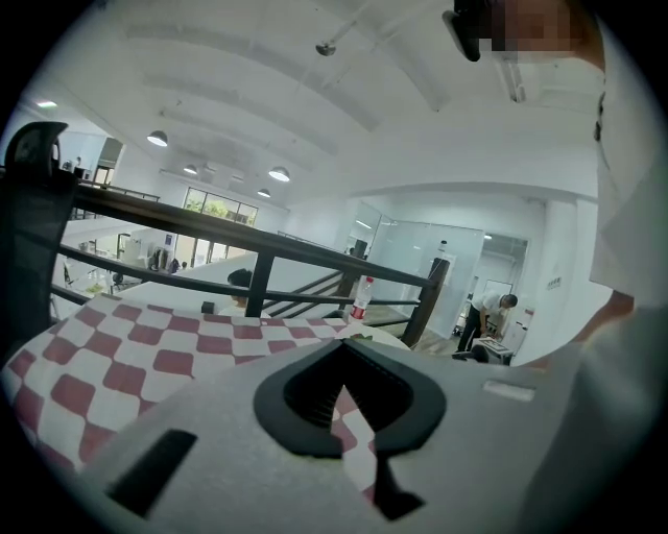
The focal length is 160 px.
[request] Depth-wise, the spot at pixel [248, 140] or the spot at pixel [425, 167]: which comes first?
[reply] The spot at pixel [425, 167]
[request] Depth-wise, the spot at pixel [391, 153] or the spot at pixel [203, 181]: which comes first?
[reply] The spot at pixel [391, 153]
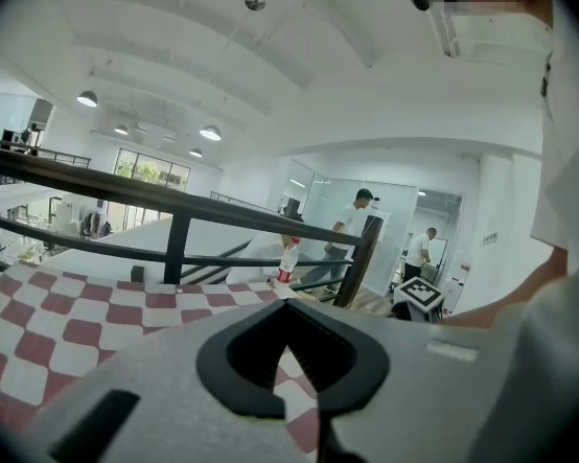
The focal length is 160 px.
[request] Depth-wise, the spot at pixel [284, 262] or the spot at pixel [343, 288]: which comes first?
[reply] The spot at pixel [284, 262]
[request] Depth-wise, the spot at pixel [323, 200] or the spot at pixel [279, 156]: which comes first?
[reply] The spot at pixel [279, 156]
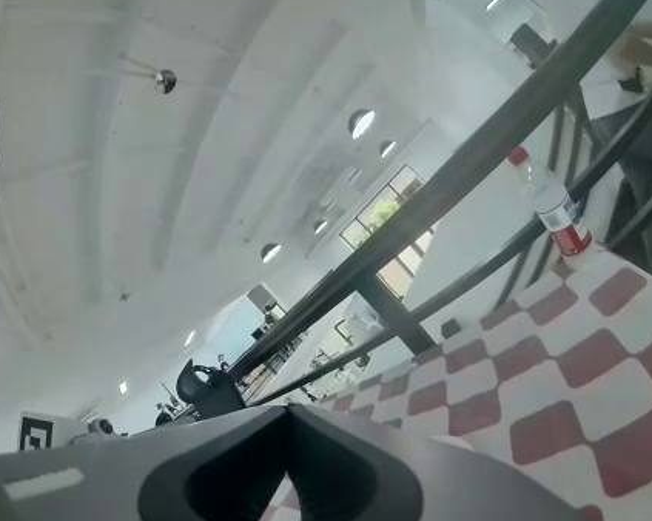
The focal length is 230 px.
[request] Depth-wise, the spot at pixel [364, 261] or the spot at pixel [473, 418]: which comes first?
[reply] The spot at pixel [473, 418]
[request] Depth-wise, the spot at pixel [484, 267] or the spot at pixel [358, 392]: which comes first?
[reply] The spot at pixel [484, 267]
